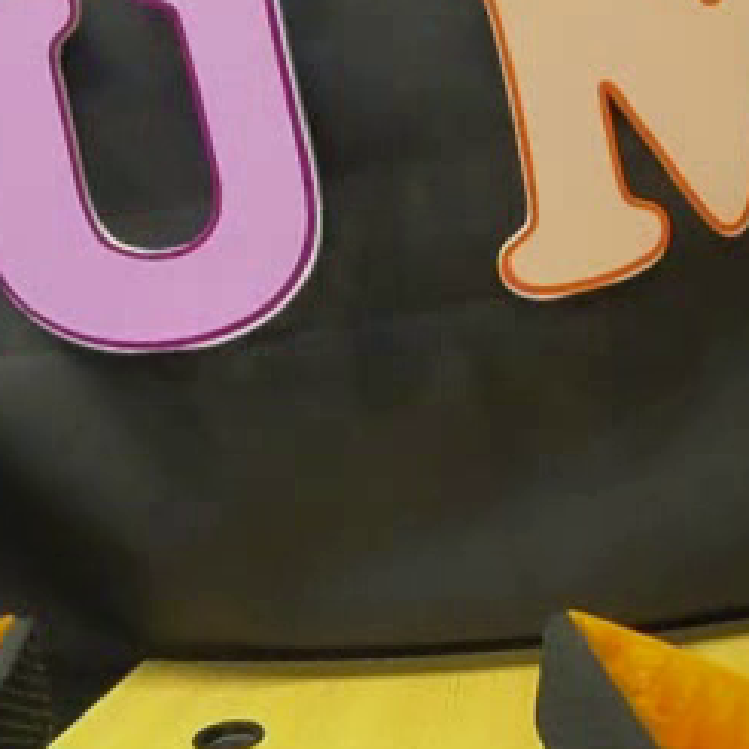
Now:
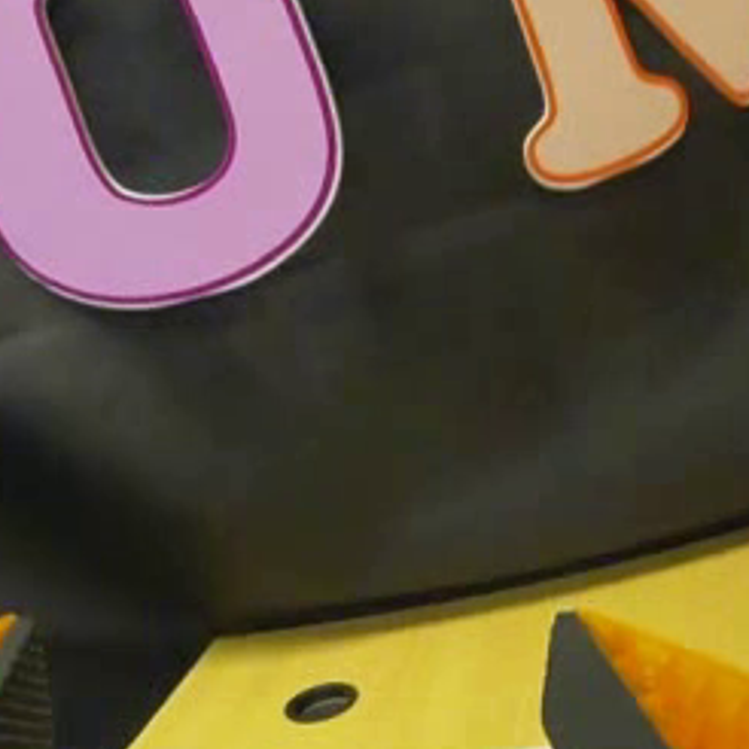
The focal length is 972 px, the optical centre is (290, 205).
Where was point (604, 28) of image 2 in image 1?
[598, 146]
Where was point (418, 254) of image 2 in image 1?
[387, 337]
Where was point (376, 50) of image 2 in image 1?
[367, 139]
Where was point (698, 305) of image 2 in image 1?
[649, 419]
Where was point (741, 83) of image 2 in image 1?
[727, 215]
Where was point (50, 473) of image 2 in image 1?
[8, 491]
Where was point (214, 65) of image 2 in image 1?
[210, 133]
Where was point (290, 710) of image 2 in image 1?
[199, 740]
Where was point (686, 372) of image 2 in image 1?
[626, 481]
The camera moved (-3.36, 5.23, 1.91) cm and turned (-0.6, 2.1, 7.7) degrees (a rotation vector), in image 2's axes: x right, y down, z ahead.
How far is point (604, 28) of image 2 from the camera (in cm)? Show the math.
In image 1: (598, 146)
Lens distortion: too large to triangulate
Depth by eye ≈ 61.9 cm
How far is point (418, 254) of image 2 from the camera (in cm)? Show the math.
In image 1: (387, 337)
Lens distortion: too large to triangulate
Depth by eye ≈ 65.7 cm
